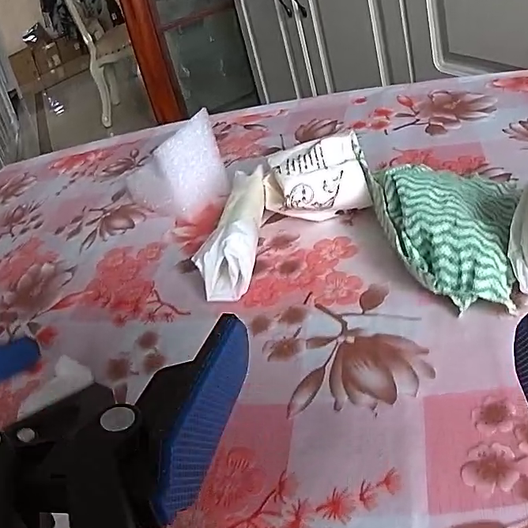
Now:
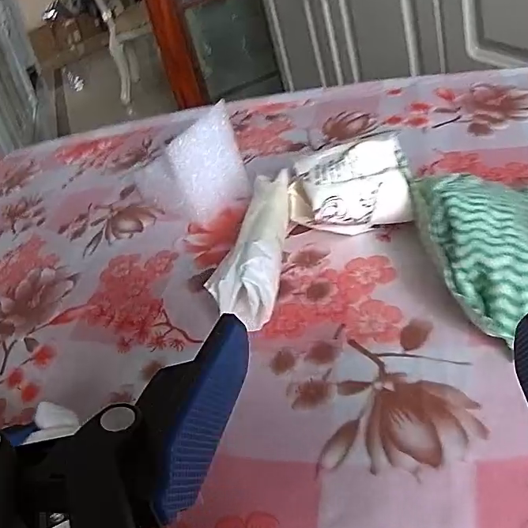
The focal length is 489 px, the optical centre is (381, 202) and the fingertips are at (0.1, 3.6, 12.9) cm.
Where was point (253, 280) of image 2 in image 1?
[233, 253]
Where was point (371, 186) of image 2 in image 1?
[333, 175]
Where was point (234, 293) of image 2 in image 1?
[216, 266]
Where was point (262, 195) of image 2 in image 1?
[240, 187]
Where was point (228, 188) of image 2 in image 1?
[211, 186]
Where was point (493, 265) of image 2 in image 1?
[434, 231]
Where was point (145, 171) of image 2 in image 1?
[135, 174]
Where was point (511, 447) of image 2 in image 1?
[456, 385]
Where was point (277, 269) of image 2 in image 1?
[253, 248]
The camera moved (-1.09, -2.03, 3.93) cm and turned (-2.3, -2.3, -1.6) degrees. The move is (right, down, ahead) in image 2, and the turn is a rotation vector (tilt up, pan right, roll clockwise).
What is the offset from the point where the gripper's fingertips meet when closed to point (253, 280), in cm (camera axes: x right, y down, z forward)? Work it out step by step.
Same point in image 1: (233, 253)
Lens distortion: small
Without the rotation = (233, 253) rotated by (2.3, 2.3, 1.6) degrees = (254, 229)
Parallax in y = 229 - 280 = -51 px
Pixels from centre = 229 - 202 = 27 px
Depth = (focal length × move down - pixels from centre × move ahead) / parallax = (489 × (-2.03) - 27 × 3.93) / (-51) = (-992.67 - 106.11) / (-51) = -1098.78 / (-51) = 21.5 cm
Right of the camera ≈ -5.8 cm
Down from the camera ≈ 3.6 cm
Offset = (right, down, depth) - fingertips = (-5.8, 3.6, 21.5) - (0.1, 3.6, 12.9) = (-5.9, 0.0, 8.6) cm
Between the fingers? no
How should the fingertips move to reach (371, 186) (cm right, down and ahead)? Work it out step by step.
Same point in image 1: (333, 175)
Lens distortion: small
Without the rotation = (333, 175) rotated by (2.3, 2.3, 1.6) degrees = (354, 154)
Parallax in y = 154 - 186 = -32 px
Pixels from centre = 154 - 202 = -48 px
Depth = (focal length × move down - pixels from centre × move ahead) / parallax = (489 × (-2.03) - (-48) × 3.93) / (-32) = (-992.67 - (-188.64)) / (-32) = -804.03 / (-32) = 25.1 cm
Right of the camera = (x - centre x) × depth / focal length = (371 - 381) × 25.1 / 489 = -0.5 cm
Down from the camera = (y - centre y) × depth / focal length = (186 - 202) × 25.1 / 489 = -0.8 cm
Offset = (right, down, depth) - fingertips = (-0.5, -0.8, 25.1) - (0.1, 3.6, 12.9) = (-0.6, -4.4, 12.2) cm
Between the fingers? no
